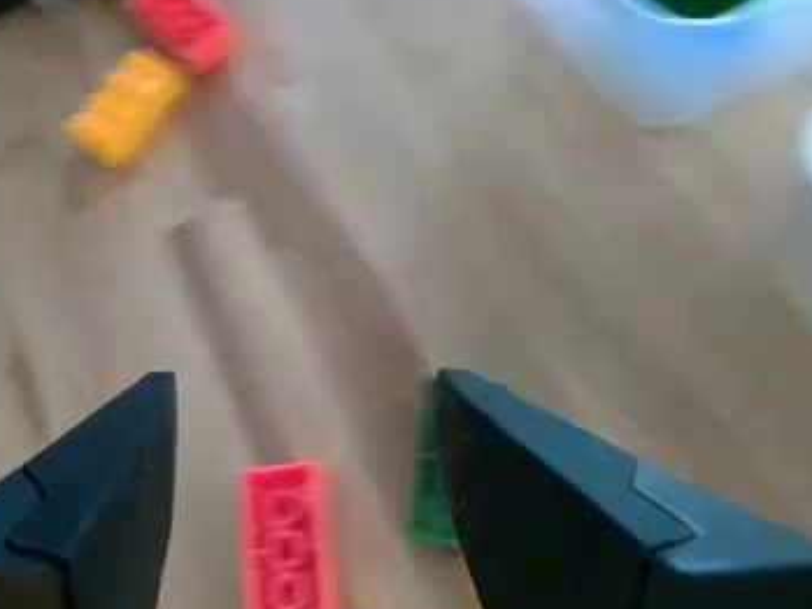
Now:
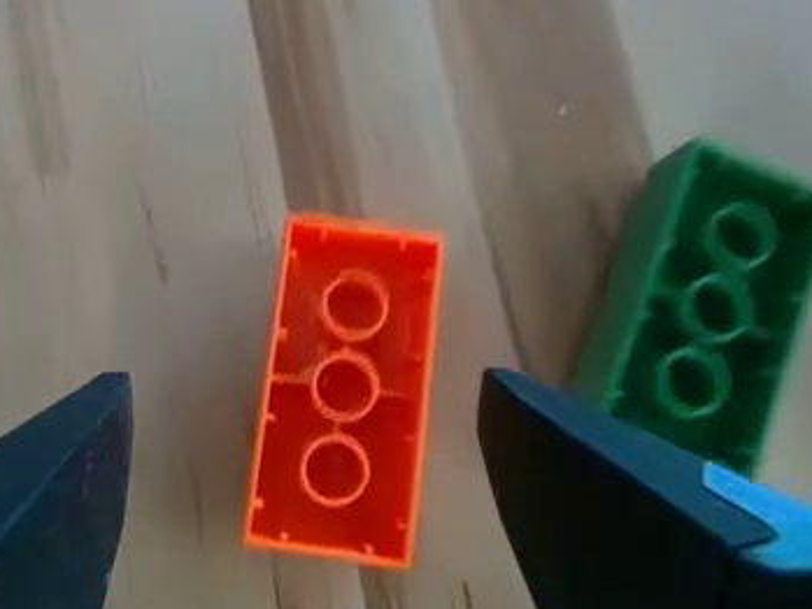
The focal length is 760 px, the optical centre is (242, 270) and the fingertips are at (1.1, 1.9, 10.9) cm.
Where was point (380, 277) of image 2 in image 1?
[294, 491]
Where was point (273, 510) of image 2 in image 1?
out of view
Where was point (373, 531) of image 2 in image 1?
out of view
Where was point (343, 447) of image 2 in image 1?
[291, 580]
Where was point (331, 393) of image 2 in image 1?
[280, 554]
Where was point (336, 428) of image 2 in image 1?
[286, 571]
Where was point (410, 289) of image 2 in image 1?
[308, 492]
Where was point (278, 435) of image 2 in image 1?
[258, 581]
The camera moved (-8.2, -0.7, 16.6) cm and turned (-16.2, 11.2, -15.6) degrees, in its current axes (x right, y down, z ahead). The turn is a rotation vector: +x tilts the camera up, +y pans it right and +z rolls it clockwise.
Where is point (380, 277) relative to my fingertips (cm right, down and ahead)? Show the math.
Same point in image 1: (294, 491)
Lens distortion: small
Without the rotation = (294, 491) rotated by (16.2, -11.2, 15.6) degrees = (116, 259)
Shift in x = 116 - 380 = -264 px
Pixels from centre = 116 - 242 = -126 px
Depth = (focal length * move right - pixels from centre * move ahead) / shift = (760 * (-8.2) - (-126) * 16.6) / (-264) = (-6232 - (-2091.6)) / (-264) = -4140.4 / (-264) = 15.7 cm
Right of the camera = (x - centre x) * depth / focal length = (380 - 242) * 15.7 / 760 = 2.9 cm
Down from the camera = (y - centre y) * depth / focal length = (277 - 270) * 15.7 / 760 = 0.1 cm
From the fingertips = (right, down, depth) - fingertips = (2.9, 0.1, 15.7) - (1.1, 1.9, 10.9) = (1.8, -1.8, 4.8) cm
Would closing now pinch that exact spot? no
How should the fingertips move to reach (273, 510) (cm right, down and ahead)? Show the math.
Same point in image 1: out of view, so can't triangulate
Estimated depth ≈ 14.5 cm
Right of the camera = (x - centre x) * depth / focal length = (273 - 242) * 14.5 / 760 = 0.6 cm
Down from the camera = (y - centre y) * depth / focal length = (510 - 270) * 14.5 / 760 = 4.6 cm
From the fingertips = (right, down, depth) - fingertips = (0.6, 4.6, 14.5) - (1.1, 1.9, 10.9) = (-0.5, 2.7, 3.6) cm
Would closing now pinch that exact spot? no
